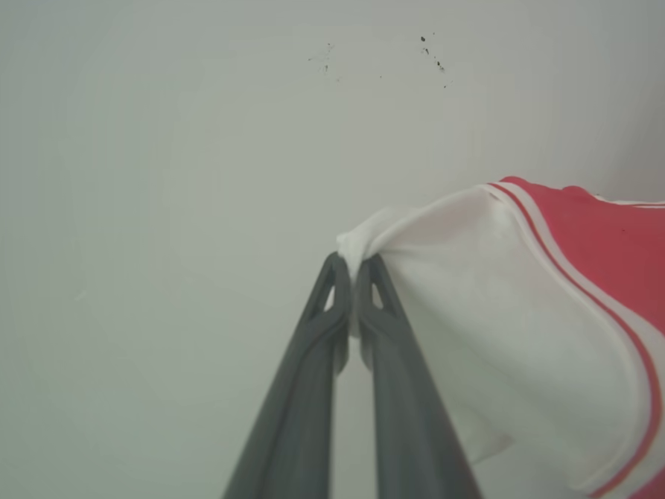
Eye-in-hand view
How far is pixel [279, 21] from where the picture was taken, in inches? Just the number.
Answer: 12.8
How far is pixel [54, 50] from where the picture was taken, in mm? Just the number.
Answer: 304
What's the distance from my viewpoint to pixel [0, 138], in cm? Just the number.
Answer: 31.0
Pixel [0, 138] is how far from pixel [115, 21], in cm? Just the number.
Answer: 13.5
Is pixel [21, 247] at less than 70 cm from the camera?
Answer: yes
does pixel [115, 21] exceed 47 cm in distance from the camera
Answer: no
